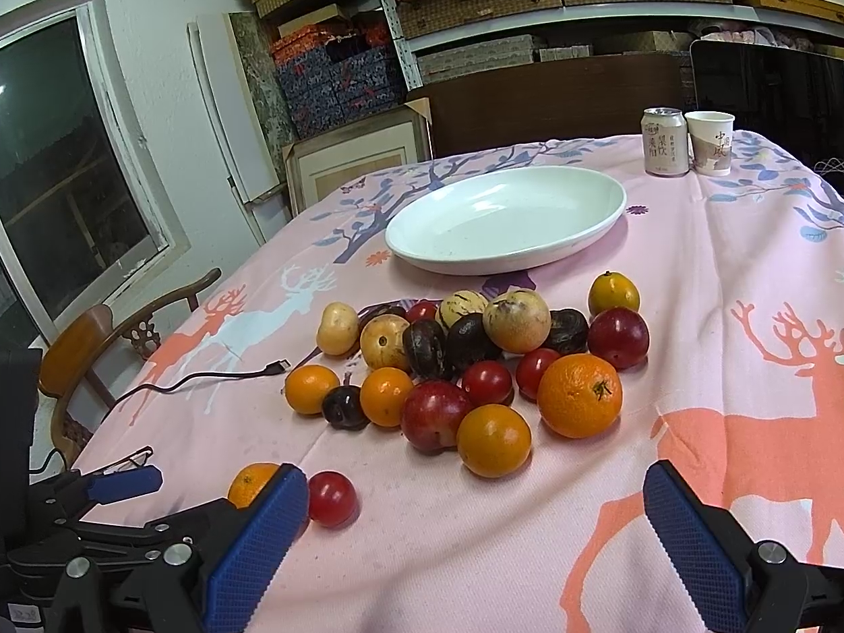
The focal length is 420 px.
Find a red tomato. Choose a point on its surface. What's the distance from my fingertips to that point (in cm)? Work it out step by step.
Where the fingertips would meet: pixel (482, 463), depth ≈ 12.9 cm
Red tomato: pixel (534, 365), depth ≈ 24.2 cm
Forward = object depth - fingertip depth = 24.2 - 12.9 = 11.3 cm
Right of the fingertips ≈ 3.1 cm
Down from the fingertips ≈ -2.7 cm
Total distance = √(forward² + right² + down²) = √(11.3² + 3.1² + (-2.7)²) = 12.0 cm
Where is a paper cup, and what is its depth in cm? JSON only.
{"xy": [710, 127], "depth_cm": 42.7}
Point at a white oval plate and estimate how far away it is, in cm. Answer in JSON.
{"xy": [511, 218], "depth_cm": 45.6}
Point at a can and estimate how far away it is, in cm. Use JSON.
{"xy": [665, 136], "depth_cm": 45.5}
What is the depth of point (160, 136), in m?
0.96
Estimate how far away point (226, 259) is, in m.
1.32
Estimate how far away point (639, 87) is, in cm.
100.4
